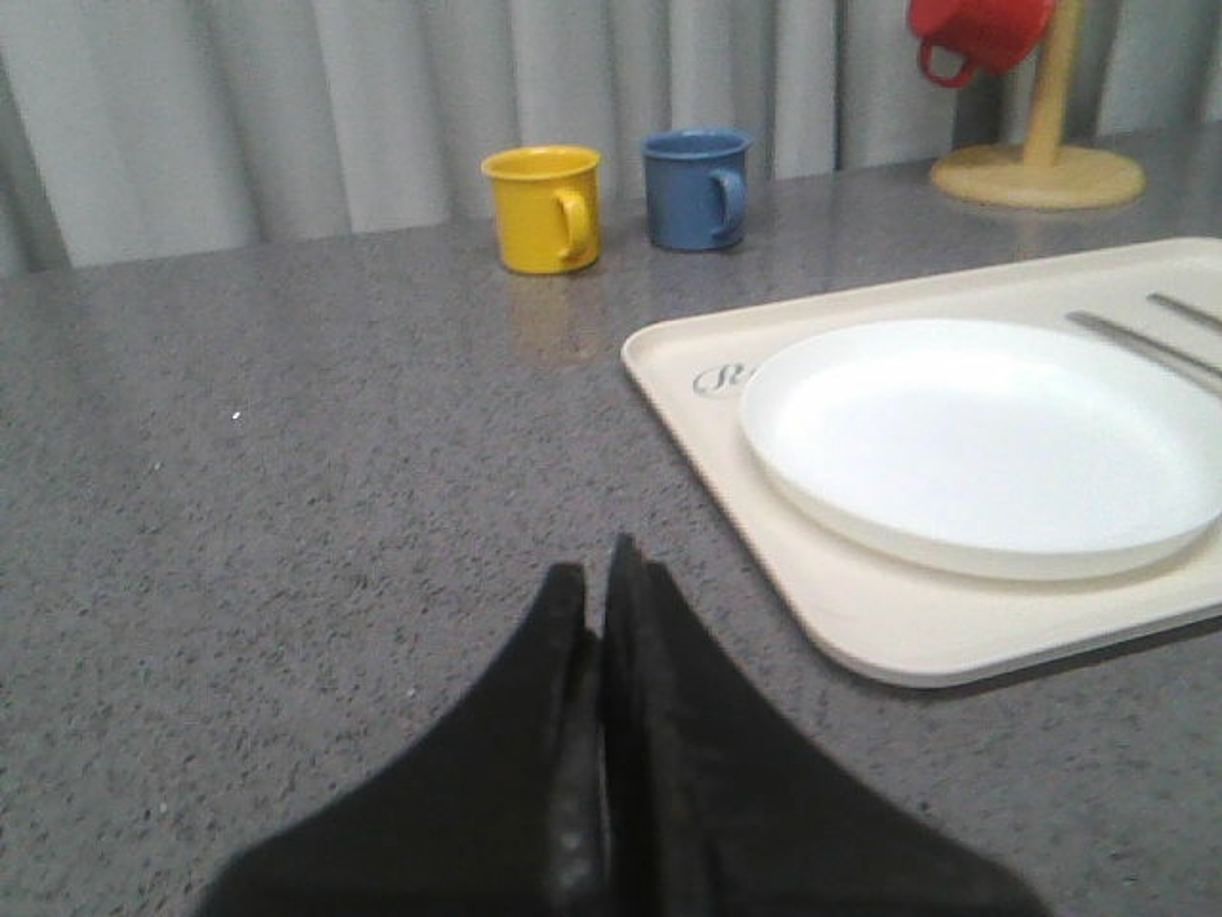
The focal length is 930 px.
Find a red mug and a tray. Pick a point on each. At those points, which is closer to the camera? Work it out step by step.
Red mug: pixel (990, 33), depth ≈ 63.2 cm
Tray: pixel (909, 625), depth ≈ 29.7 cm
Compare the depths: 29.7 < 63.2
Closer to the camera: tray
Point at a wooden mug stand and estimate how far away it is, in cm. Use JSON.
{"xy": [1041, 172], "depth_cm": 70.7}
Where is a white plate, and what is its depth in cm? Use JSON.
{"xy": [1003, 449], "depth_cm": 38.2}
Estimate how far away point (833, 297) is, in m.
0.51
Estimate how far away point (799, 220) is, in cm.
67.8
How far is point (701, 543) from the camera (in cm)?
34.6
